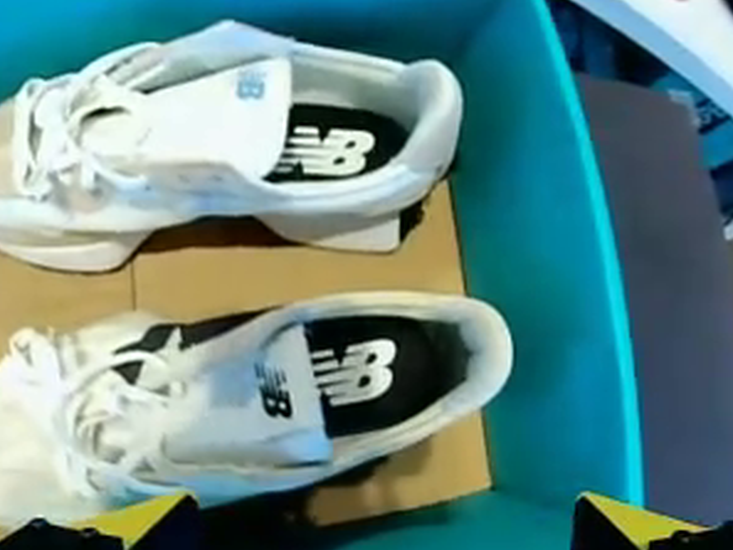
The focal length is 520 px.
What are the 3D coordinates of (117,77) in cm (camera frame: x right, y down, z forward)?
(-11.8, -9.5, 21.4)

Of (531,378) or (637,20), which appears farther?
(637,20)

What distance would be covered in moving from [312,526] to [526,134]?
0.255 m

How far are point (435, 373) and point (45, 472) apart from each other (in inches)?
7.88

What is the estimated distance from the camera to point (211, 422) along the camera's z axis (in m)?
0.191

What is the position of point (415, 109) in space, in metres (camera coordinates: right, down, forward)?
(0.024, -0.083, 0.251)

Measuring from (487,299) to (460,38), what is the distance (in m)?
0.165

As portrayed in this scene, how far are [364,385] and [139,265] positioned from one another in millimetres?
150

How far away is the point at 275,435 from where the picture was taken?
18.6 cm

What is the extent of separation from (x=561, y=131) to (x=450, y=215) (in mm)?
125

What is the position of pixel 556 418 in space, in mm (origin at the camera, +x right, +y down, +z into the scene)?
(98, 73, 248)

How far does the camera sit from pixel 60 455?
0.184 m

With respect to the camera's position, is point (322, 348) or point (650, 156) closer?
point (322, 348)

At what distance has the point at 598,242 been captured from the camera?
21.5 centimetres

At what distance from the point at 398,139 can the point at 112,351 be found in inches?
7.51

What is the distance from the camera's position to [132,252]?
28.8 cm

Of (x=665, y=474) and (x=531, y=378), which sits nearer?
(x=531, y=378)

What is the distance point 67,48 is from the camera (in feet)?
0.776

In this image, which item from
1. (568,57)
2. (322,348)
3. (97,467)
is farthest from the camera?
(568,57)

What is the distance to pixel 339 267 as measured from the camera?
31.9cm

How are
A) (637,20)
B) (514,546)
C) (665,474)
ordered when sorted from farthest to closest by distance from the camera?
(637,20) > (665,474) > (514,546)

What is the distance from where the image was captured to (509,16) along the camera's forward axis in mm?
258

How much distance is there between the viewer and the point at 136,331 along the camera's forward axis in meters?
0.234
